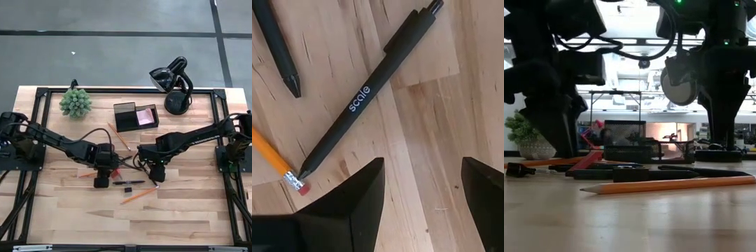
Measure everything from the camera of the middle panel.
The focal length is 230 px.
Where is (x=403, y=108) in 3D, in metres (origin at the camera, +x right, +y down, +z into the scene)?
(0.017, -0.011, 0.145)

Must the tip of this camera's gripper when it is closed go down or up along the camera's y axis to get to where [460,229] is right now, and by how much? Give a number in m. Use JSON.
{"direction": "down", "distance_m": 0.057}

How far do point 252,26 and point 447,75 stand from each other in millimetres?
123

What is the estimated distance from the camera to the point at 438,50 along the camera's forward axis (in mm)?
134

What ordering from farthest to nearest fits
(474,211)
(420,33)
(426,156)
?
(426,156) > (420,33) > (474,211)

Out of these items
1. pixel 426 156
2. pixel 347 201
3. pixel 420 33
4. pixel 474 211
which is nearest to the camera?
pixel 347 201

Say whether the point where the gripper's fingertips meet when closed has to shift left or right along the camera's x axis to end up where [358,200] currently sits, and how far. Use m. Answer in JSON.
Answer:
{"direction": "left", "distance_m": 0.029}

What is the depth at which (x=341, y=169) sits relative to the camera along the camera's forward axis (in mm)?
162

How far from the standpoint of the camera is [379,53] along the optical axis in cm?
14.0

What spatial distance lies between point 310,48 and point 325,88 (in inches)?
1.00

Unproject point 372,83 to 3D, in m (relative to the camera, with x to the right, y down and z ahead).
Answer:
(-0.003, -0.025, 0.138)

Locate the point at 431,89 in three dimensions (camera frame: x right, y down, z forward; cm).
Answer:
(3.4, -2.3, 14.0)

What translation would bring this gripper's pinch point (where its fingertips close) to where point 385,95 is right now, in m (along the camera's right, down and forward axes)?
(-0.018, -0.038, 0.038)

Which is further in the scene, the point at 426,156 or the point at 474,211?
the point at 426,156

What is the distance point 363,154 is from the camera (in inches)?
6.17

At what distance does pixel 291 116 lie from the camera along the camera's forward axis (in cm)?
15.8

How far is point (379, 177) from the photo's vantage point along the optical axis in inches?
3.54

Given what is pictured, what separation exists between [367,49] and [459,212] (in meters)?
0.128

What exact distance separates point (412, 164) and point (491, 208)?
81 mm

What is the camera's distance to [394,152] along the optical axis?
6.03 inches

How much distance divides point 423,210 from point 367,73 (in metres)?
0.103

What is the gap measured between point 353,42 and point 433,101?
2.38 inches

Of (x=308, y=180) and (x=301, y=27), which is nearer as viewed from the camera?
(x=301, y=27)

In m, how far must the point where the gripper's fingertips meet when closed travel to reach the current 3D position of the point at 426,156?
0.045

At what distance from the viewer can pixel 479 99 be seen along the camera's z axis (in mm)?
137

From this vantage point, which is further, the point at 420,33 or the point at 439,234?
the point at 439,234

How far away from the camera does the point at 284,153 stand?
16.5 cm
